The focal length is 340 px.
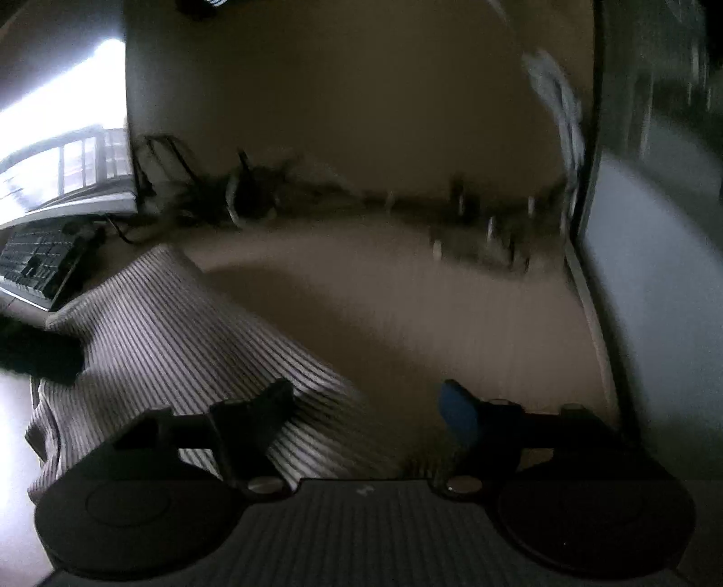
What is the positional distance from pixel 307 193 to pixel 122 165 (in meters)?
0.214

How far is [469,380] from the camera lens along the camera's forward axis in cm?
21.0

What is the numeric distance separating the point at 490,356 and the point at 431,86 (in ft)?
0.892

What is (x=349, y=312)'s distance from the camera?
0.271 m

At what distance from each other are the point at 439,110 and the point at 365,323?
23.7cm

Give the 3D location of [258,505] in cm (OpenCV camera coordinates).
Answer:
(-2.0, 3.6, 5.1)

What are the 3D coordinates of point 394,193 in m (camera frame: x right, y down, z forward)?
(0.029, -0.136, 0.381)

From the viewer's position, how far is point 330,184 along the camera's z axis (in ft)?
1.246

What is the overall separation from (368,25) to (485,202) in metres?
0.236

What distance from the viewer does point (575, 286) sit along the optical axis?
261mm

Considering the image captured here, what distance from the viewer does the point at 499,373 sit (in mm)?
211

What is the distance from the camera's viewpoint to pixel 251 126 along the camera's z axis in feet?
1.179

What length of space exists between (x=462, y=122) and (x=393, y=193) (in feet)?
0.391

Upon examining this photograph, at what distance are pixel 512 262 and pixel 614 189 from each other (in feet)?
0.422

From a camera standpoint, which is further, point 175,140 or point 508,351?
point 175,140

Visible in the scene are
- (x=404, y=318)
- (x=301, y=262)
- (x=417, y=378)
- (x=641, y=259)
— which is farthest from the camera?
(x=301, y=262)

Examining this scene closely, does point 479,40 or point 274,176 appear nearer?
point 479,40

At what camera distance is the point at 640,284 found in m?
0.146

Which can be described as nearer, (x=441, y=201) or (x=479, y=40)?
(x=479, y=40)

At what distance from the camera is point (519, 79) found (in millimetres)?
256

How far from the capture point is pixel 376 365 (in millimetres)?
228

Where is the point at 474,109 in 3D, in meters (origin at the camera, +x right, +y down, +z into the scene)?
(0.109, -0.207, 0.294)

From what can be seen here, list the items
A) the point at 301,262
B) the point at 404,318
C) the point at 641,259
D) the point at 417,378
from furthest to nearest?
the point at 301,262
the point at 404,318
the point at 417,378
the point at 641,259
